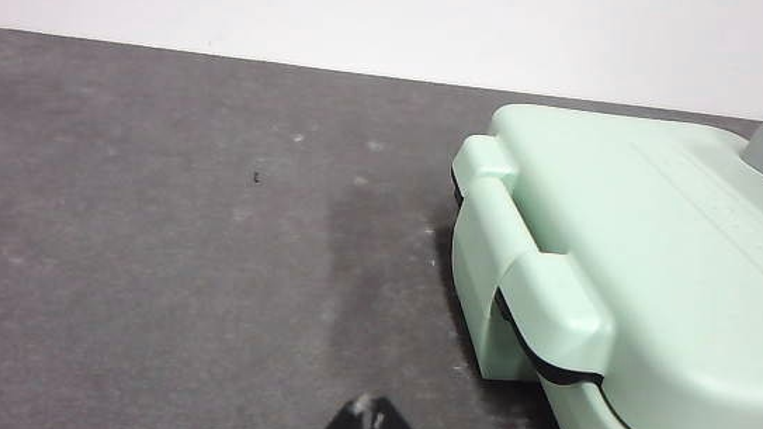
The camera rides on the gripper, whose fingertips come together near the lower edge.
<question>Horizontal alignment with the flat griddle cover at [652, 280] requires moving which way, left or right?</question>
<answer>right</answer>
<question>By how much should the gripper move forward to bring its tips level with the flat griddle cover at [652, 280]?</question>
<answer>11.3 centimetres</answer>
